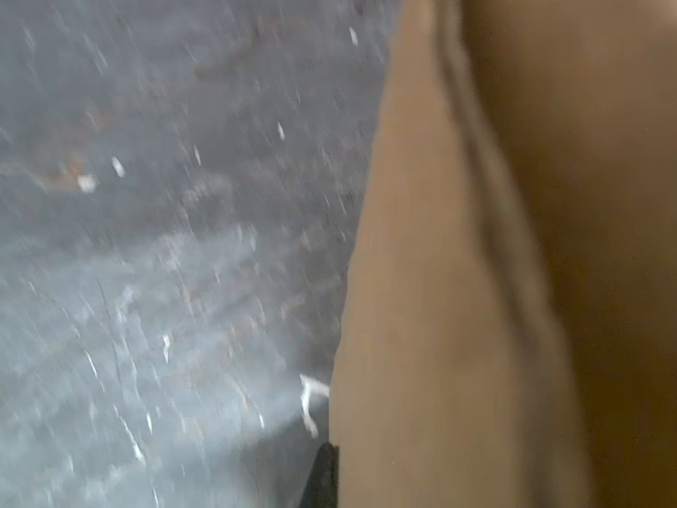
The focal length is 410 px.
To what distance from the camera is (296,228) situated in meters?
0.199

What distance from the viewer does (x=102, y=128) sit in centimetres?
18.4

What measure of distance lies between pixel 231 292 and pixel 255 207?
0.126ft

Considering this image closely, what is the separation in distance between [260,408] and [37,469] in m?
0.093

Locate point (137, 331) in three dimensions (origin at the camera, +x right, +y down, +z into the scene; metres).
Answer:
(-0.089, 0.031, 0.189)

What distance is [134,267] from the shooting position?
188mm

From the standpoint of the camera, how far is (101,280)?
18.6 cm

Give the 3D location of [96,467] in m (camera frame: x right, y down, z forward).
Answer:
(-0.104, 0.085, 0.188)

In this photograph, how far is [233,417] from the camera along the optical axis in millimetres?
197

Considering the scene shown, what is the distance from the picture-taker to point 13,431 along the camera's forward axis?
7.17 inches

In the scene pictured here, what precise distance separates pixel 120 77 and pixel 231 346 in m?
0.123

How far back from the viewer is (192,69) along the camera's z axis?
189 millimetres

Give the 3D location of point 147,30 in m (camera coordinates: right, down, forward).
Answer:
(-0.086, -0.095, 0.186)

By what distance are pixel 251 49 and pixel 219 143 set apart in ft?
0.147

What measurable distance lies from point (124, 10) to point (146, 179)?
0.235ft

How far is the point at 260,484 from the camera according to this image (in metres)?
0.200

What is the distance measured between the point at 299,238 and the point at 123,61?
4.24 inches

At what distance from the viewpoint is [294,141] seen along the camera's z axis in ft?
0.650
